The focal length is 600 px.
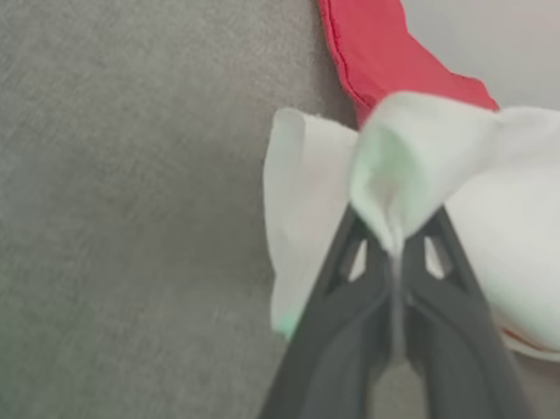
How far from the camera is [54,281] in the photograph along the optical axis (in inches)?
6.87

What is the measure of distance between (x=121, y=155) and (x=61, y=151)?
1.9 centimetres

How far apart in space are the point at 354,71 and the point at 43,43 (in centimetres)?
15.1

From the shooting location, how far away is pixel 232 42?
0.267 m

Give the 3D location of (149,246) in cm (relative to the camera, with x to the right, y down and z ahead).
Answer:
(-3.9, 1.1, 19.6)

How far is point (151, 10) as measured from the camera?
0.801ft

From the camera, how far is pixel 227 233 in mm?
217

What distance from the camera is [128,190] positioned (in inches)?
7.86

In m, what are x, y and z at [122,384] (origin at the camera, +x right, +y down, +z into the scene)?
(-0.040, 0.046, 0.175)

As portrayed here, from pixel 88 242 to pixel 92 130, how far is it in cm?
3.8

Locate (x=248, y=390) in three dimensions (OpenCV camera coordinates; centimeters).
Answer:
(-0.9, 5.6, 19.7)

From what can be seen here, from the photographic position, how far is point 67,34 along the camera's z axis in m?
0.212

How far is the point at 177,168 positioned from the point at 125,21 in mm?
63

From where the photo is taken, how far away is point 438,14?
1.986 feet

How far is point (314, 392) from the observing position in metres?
0.069

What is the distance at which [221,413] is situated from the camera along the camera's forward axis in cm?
18.8
